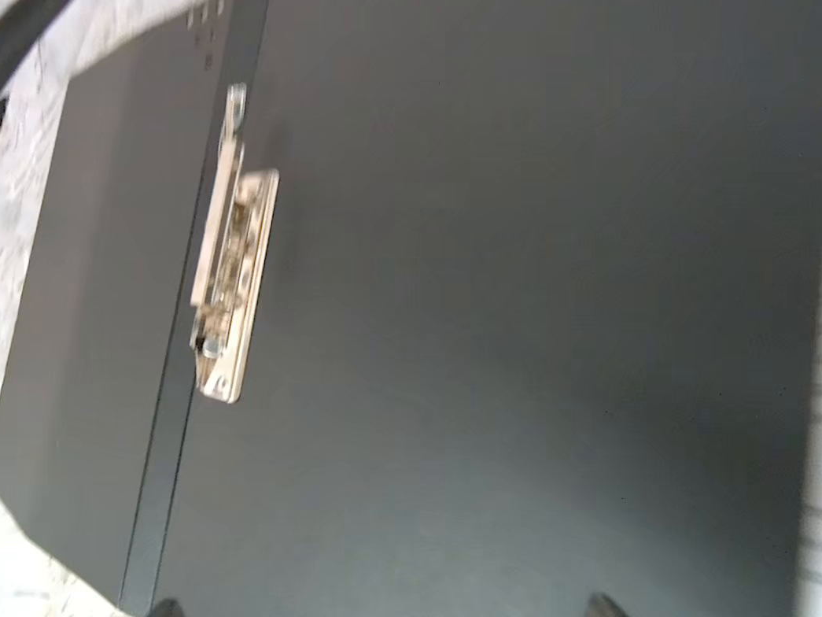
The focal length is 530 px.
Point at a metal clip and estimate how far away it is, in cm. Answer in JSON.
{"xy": [240, 214], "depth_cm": 25.0}
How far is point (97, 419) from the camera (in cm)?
29.8
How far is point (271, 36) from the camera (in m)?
0.27
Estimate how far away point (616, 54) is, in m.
0.16
